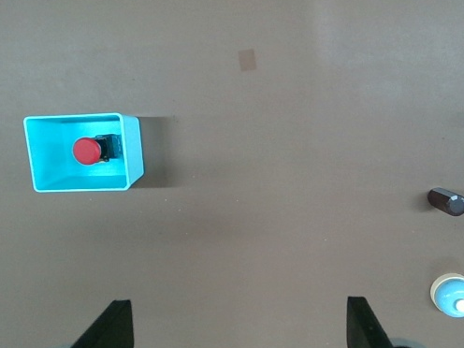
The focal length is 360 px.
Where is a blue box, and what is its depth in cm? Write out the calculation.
Location: (50, 135)
Endpoints: (29, 155), (141, 150)
Span in the image = √((141 − 29)² + (155 − 150)²) = 112 px
Actual span ≈ 15.4 cm
Depth = focal length × actual span / span in the image = 360 × 15.4 / 112 = 49.5 cm
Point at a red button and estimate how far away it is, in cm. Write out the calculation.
Location: (86, 149)
Endpoints: (87, 137), (87, 165)
Span in the image = 165 − 137 = 28 px
Actual span ≈ 3.7 cm
Depth = focal length × actual span / span in the image = 360 × 3.7 / 28 = 47.6 cm
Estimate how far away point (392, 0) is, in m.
0.50
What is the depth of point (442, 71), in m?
0.51
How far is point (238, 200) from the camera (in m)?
0.57
